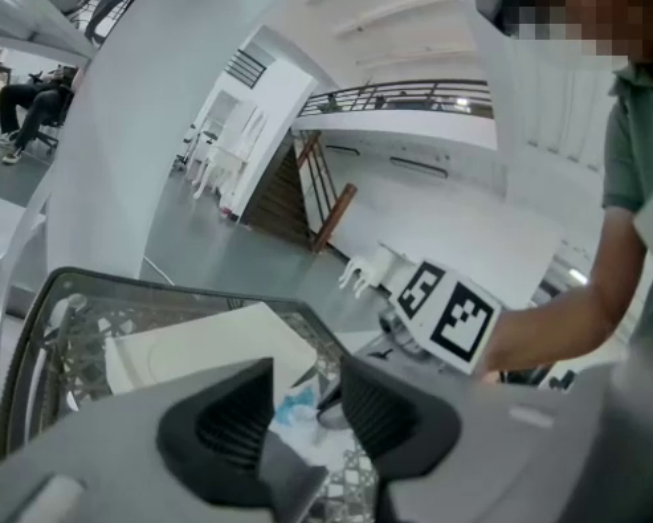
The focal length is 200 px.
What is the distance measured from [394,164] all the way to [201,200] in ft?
13.183

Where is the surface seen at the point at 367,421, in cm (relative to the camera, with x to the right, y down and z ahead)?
(2.0, 7.0, 7.4)

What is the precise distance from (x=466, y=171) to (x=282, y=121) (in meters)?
3.283

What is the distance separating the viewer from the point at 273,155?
7.253 feet

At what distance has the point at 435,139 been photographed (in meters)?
2.517

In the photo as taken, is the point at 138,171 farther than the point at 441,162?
No

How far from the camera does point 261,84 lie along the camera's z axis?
146.34 inches

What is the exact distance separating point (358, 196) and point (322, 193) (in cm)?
111.7

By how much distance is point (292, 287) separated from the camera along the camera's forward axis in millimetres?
1660

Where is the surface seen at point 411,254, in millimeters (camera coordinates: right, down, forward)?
(1603, -124, 3690)

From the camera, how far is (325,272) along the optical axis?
9.013ft

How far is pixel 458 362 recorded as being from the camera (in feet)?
0.424

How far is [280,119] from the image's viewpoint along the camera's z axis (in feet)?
7.032

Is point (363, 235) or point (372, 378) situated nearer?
point (372, 378)

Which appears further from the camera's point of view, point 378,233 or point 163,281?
point 378,233

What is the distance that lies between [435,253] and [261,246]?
9.748ft

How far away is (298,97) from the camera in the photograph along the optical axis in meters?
2.012
